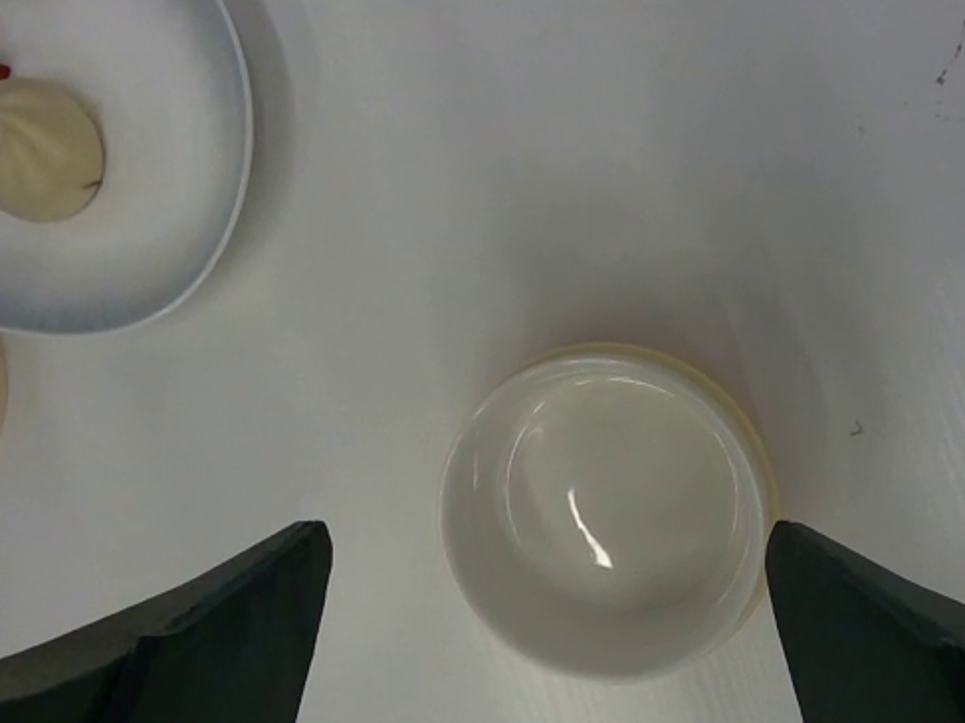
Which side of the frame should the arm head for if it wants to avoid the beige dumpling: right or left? Right.
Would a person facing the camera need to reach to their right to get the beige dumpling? Yes.
